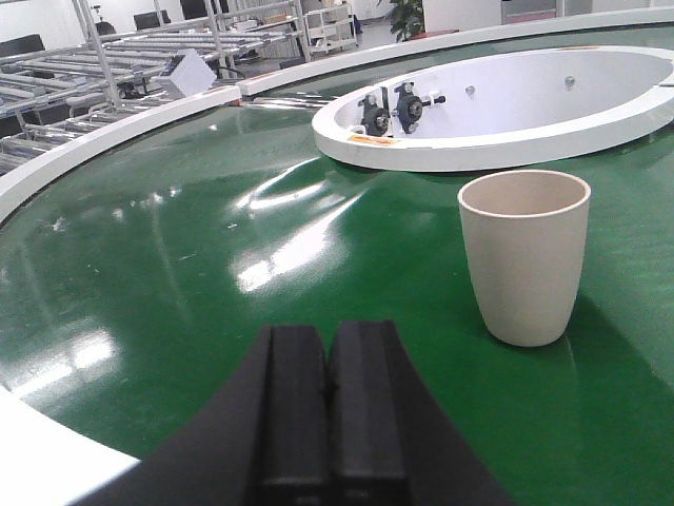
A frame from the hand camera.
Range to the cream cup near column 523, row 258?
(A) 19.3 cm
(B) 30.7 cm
(B) 30.7 cm
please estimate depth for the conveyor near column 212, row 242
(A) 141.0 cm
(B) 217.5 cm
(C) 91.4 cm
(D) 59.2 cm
(D) 59.2 cm
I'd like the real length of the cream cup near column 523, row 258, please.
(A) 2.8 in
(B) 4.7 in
(B) 4.7 in
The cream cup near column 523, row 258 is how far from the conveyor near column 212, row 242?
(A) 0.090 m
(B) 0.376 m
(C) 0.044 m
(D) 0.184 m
(B) 0.376 m
